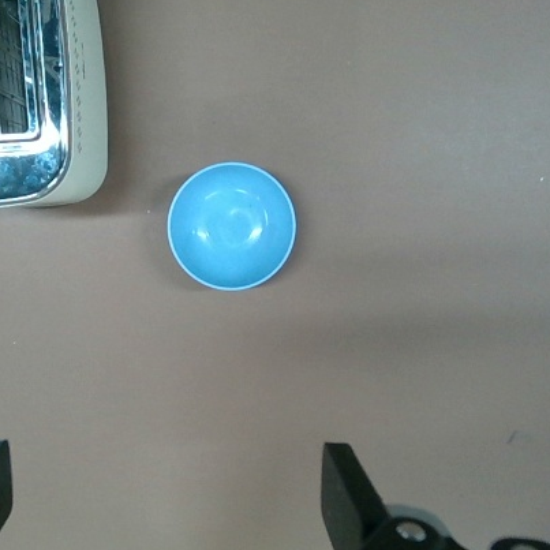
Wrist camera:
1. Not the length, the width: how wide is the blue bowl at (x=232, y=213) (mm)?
It measures about 139 millimetres.
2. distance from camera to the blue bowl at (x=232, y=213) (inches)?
It's about 23.6 inches away.
